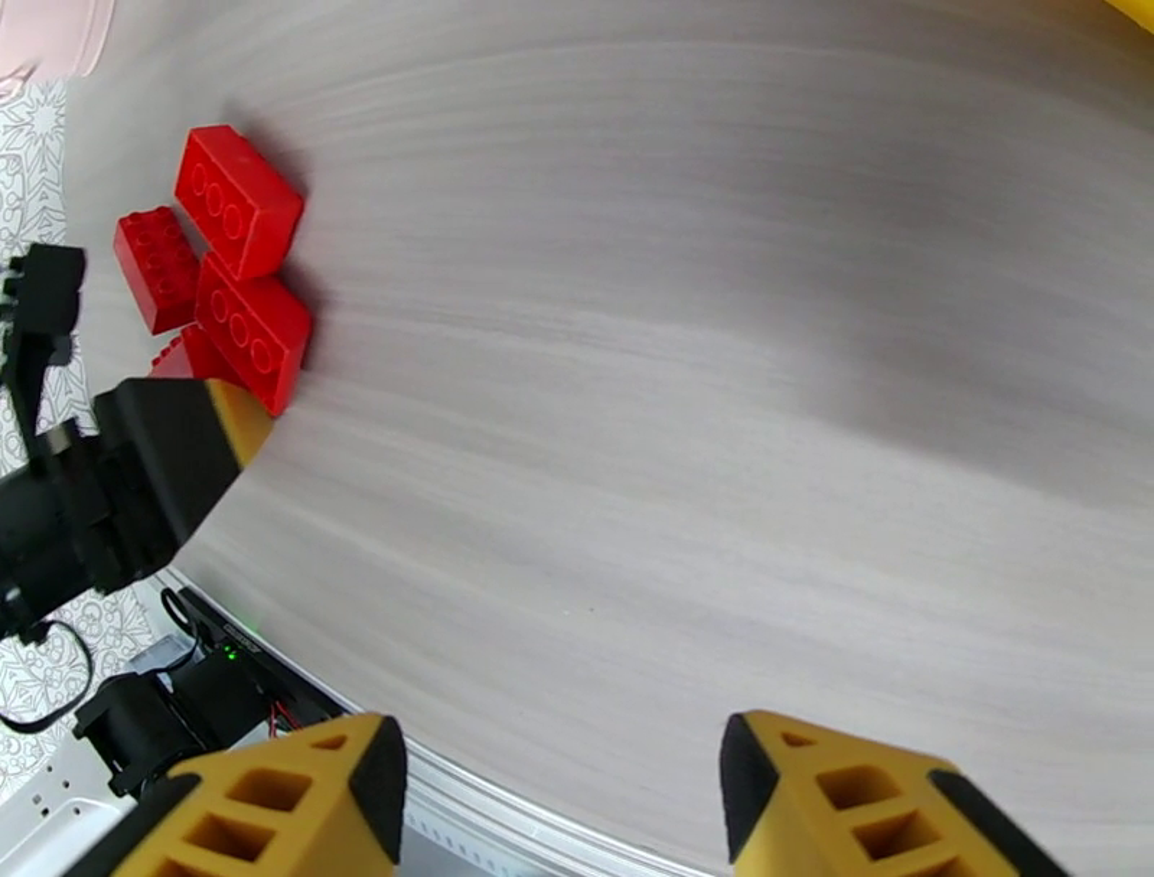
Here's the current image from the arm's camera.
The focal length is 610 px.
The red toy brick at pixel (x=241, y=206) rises 2.3 cm from the table.
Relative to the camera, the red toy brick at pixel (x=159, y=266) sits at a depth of 21.1 cm.
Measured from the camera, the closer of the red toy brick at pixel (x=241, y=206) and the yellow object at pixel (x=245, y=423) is the red toy brick.
